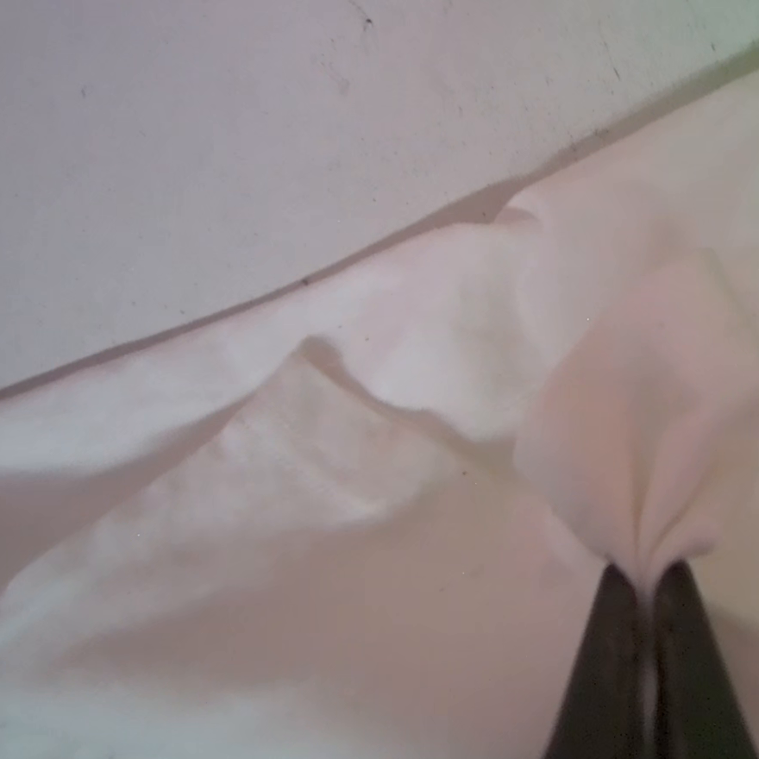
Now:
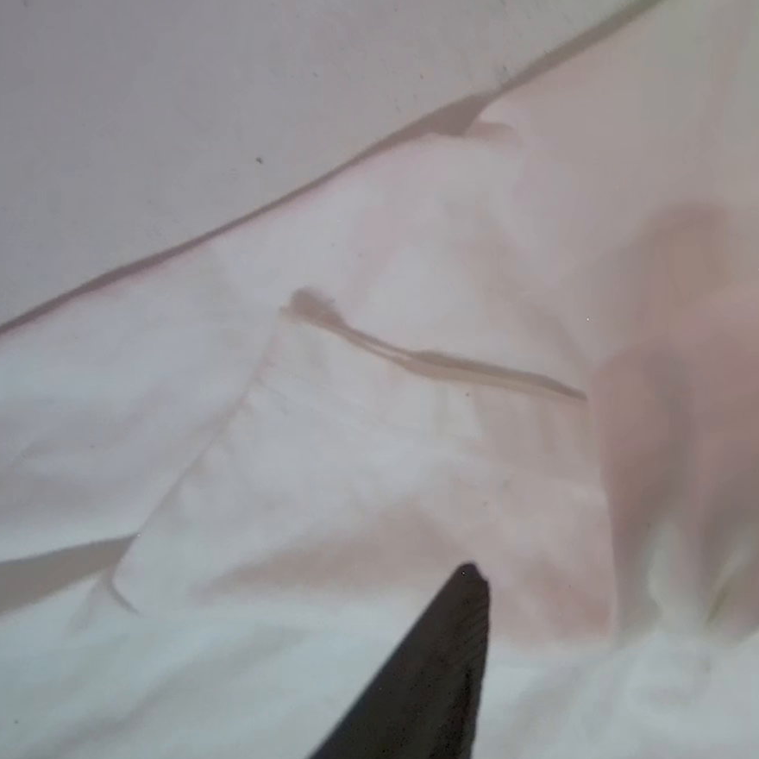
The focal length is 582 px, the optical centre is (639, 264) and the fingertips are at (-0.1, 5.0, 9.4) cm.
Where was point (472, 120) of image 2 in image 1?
[501, 207]
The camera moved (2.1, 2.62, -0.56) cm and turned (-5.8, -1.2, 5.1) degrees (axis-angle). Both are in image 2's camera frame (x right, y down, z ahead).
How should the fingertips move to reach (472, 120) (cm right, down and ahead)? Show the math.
Match in image 1: (501, 207)
Lens distortion: small, but non-square pixels can throw off triangulation
Depth by eye ≈ 17.5 cm
Right of the camera ≈ -5.0 cm
Down from the camera ≈ -4.1 cm
From the fingertips = (right, down, depth) - fingertips = (-5.0, -4.1, 17.5) - (-0.1, 5.0, 9.4) = (-4.9, -9.1, 8.1) cm
Between the fingers? no
